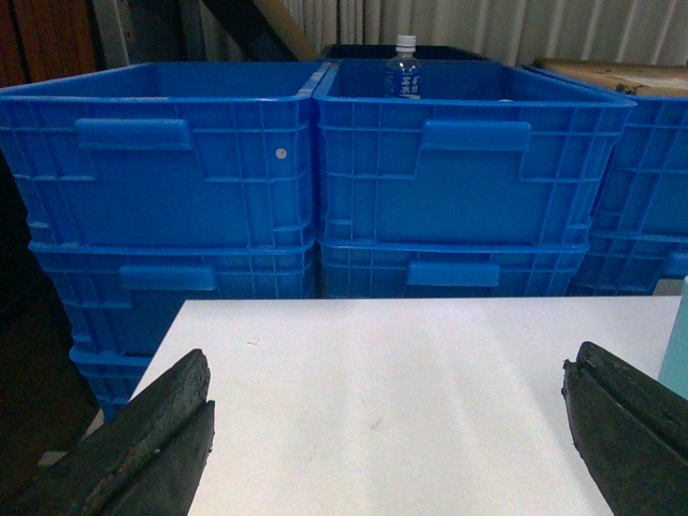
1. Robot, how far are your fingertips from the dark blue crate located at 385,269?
Roughly 416mm.
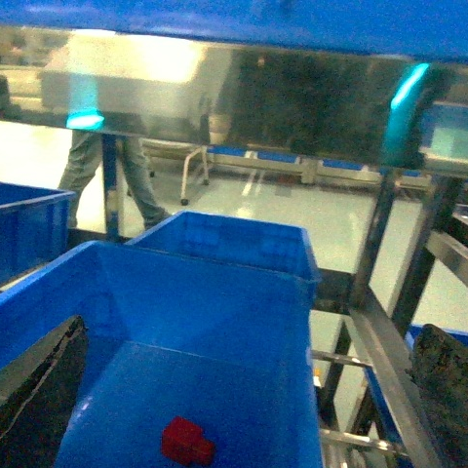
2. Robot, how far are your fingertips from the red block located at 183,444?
Roughly 381mm.
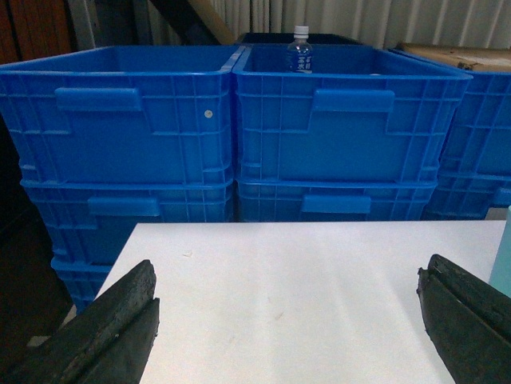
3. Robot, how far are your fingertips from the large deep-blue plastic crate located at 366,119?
Roughly 396mm.
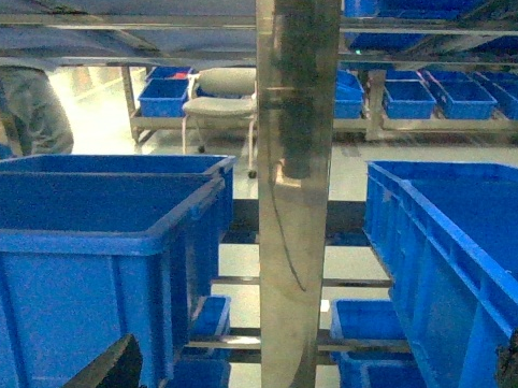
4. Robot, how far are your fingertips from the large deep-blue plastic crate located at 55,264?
Roughly 332mm.
